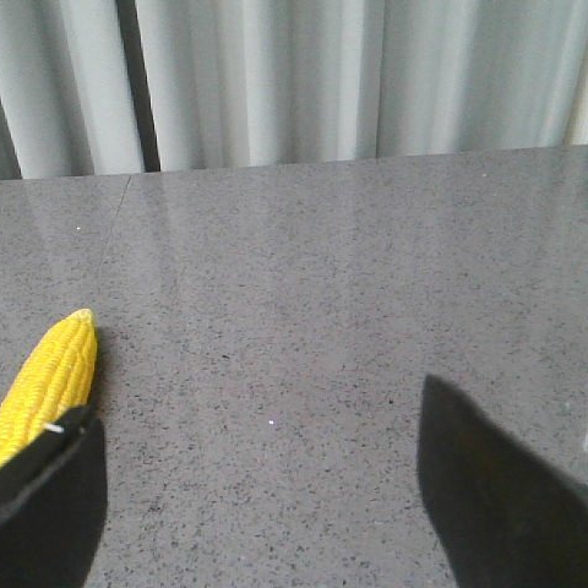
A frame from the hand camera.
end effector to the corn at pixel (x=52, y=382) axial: 9.1 inches
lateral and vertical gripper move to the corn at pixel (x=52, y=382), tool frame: 5.1 inches left; 4.7 inches down
